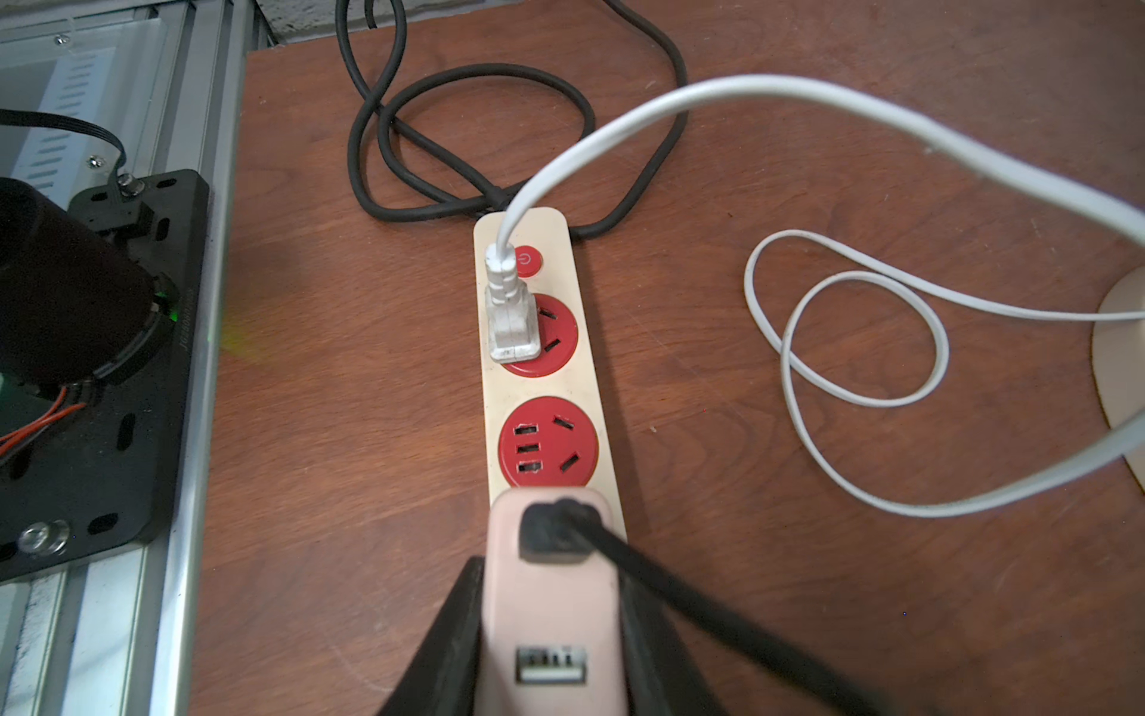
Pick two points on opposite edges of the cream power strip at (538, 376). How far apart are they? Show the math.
Physical size ≈ 4.4 cm
Edge pixels: (482, 386), (594, 367)
Size in the image = √((594 − 482)² + (386 − 367)²) = 114 px
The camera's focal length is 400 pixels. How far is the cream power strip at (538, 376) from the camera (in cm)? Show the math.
Depth = focal length × physical size / size in the image = 400 × 4.4 / 114 = 15.4 cm
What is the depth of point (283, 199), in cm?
23.3
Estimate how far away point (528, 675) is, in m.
0.069
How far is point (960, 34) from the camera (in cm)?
28.9
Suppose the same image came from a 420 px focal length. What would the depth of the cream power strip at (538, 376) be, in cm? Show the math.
Depth = focal length × physical size / size in the image = 420 × 4.4 / 114 = 16.2 cm
